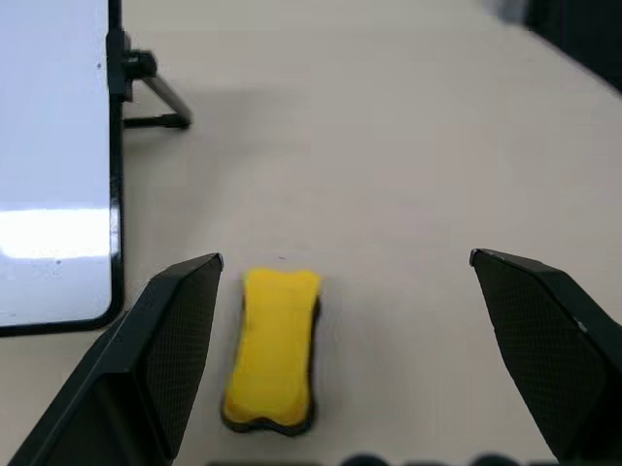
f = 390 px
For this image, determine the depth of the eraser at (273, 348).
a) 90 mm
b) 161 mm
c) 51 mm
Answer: b
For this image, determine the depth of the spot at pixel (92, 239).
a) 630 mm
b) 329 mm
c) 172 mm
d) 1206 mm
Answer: c
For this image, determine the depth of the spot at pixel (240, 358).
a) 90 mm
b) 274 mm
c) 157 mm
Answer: c
